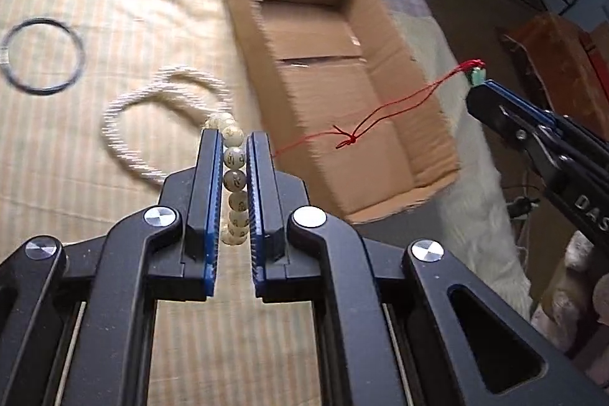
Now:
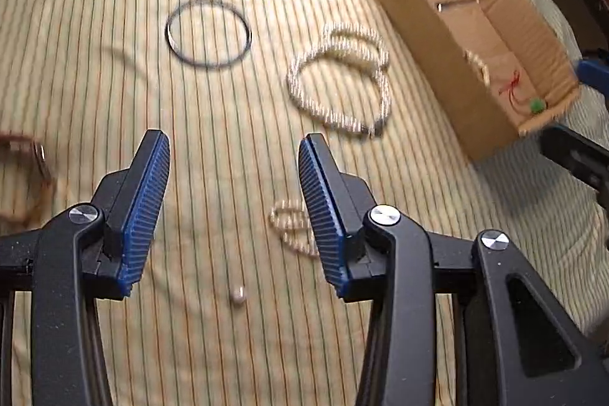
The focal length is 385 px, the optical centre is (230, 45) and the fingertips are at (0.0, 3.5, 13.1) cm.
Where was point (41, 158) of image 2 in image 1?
out of view
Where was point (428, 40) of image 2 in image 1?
[272, 99]
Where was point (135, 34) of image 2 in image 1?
out of view
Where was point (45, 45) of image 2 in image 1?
out of view
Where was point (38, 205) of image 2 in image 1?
out of view
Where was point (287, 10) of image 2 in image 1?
[130, 43]
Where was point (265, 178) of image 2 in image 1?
[58, 212]
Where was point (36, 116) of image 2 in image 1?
out of view
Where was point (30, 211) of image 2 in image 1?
out of view
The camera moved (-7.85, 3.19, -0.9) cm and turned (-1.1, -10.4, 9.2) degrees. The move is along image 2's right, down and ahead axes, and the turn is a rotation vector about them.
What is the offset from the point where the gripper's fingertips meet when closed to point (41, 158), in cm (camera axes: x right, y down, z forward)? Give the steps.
In image 1: out of view, so can't triangulate
Depth ≈ 21.2 cm
Right of the camera ≈ -11.8 cm
Down from the camera ≈ 7.1 cm
Offset = (right, down, depth) - fingertips = (-11.8, 7.1, 21.2) - (0.0, 3.5, 13.1) = (-11.8, 3.6, 8.1) cm
If I closed now, would that point be between the fingertips? no
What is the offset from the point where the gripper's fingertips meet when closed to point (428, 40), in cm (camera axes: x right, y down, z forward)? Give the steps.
In image 1: (272, 99)
Lens distortion: too large to triangulate
Depth ≈ 30.6 cm
Right of the camera ≈ 17.3 cm
Down from the camera ≈ -0.4 cm
Offset = (right, down, depth) - fingertips = (17.3, -0.4, 30.6) - (0.0, 3.5, 13.1) = (17.3, -3.9, 17.5) cm
If I closed now, would that point be between the fingertips? no
